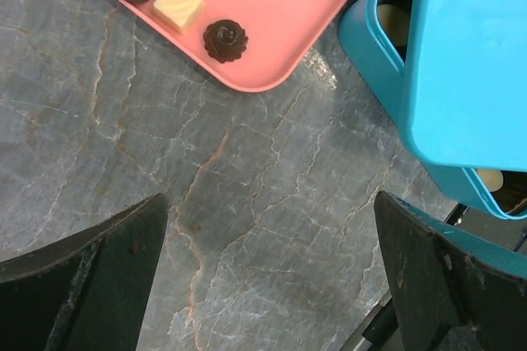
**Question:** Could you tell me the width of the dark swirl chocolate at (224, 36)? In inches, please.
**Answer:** 1.1 inches.

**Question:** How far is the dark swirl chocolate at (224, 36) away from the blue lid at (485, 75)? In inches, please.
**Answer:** 6.4 inches.

